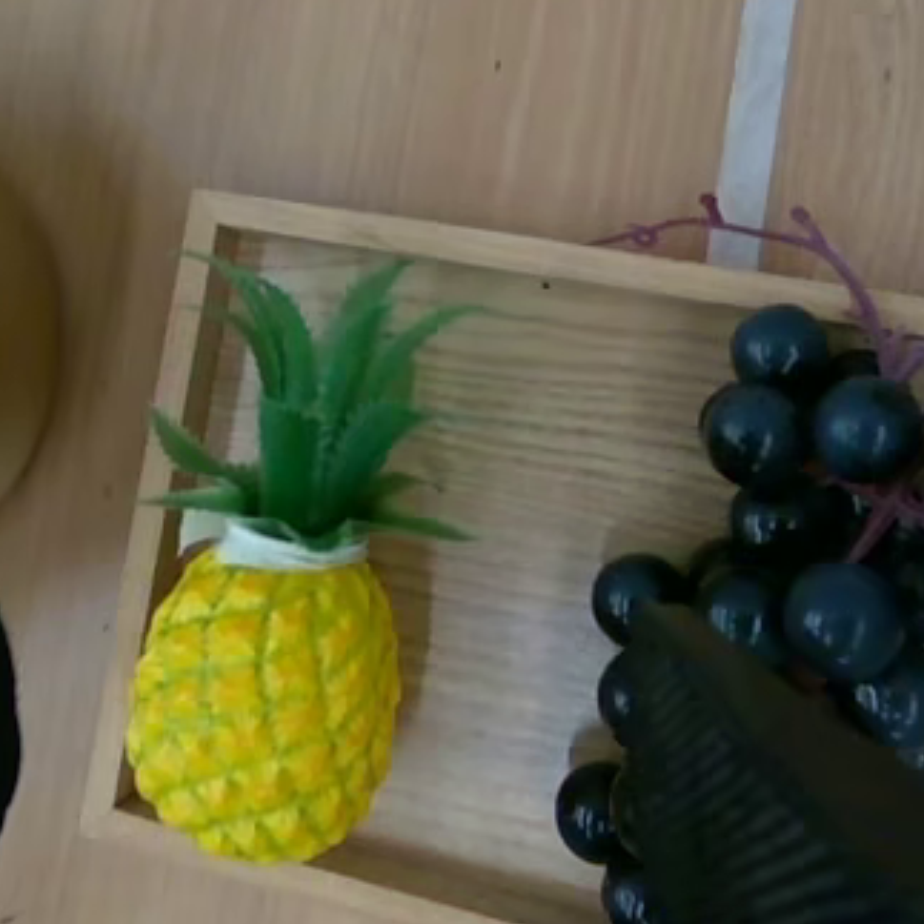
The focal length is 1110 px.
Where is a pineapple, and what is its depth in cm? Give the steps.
Location: (270, 665)
Edge pixels: (278, 859), (317, 340)
Apparent size = √((317 − 278)² + (859 − 340)²) = 520 px
Actual size ≈ 10.7 cm
Depth = focal length × actual size / apparent size = 1110 × 10.7 / 520 = 22.8 cm
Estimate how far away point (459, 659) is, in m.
0.269
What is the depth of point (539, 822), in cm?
26.2
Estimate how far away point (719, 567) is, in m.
0.239
